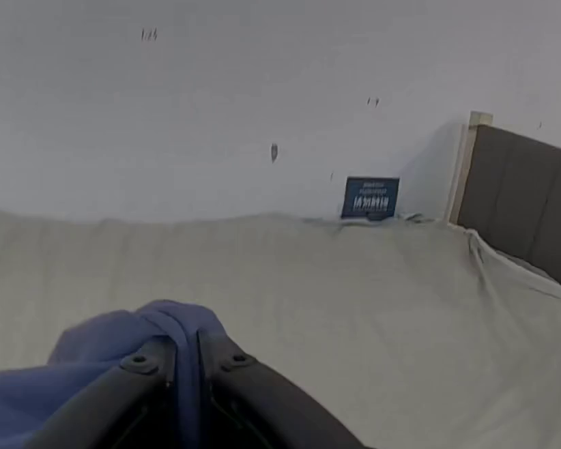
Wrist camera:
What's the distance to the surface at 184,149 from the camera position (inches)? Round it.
37

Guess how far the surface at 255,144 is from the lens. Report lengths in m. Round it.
0.99

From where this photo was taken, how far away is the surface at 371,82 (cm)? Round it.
101

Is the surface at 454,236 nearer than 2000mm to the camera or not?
yep

